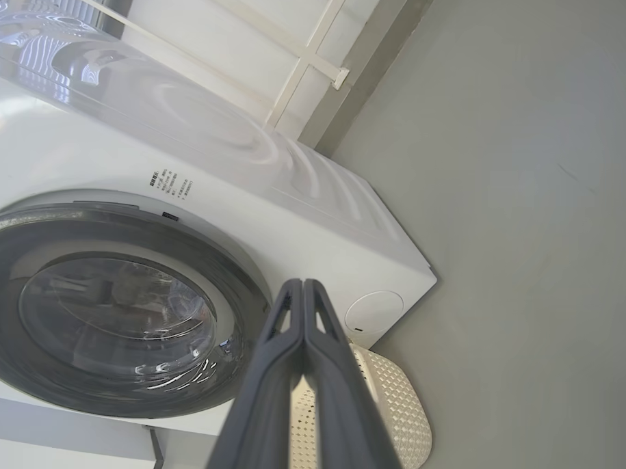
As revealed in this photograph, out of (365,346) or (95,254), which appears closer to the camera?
(95,254)

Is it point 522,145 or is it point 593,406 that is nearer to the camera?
point 593,406

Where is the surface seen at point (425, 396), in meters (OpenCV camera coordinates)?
(0.173, 0.250, 0.522)

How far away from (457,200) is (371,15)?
2.759 ft

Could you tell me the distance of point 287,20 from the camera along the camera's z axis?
1036mm

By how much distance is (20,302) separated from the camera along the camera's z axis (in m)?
0.434

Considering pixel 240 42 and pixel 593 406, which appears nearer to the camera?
pixel 593 406

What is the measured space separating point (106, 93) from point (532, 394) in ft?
2.077

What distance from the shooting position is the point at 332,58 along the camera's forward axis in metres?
1.159

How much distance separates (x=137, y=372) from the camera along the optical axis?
0.582 m

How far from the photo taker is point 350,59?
114.5cm

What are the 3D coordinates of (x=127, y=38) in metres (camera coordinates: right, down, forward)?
(-0.563, -0.598, 0.970)

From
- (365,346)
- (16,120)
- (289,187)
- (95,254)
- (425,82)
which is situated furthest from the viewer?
(425,82)

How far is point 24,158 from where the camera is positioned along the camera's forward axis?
345 millimetres

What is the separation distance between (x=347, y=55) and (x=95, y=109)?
39.72 inches

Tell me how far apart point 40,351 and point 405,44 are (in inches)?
46.77

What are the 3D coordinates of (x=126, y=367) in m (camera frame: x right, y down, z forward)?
(-0.333, 0.239, 0.577)

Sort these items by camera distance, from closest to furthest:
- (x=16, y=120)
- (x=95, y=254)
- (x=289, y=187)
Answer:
(x=16, y=120) < (x=95, y=254) < (x=289, y=187)

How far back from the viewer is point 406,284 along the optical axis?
54.9 centimetres

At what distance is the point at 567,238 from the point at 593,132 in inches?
5.97

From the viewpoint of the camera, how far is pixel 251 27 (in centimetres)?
101.4

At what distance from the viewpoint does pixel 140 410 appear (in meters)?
0.580

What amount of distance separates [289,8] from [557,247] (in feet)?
3.281
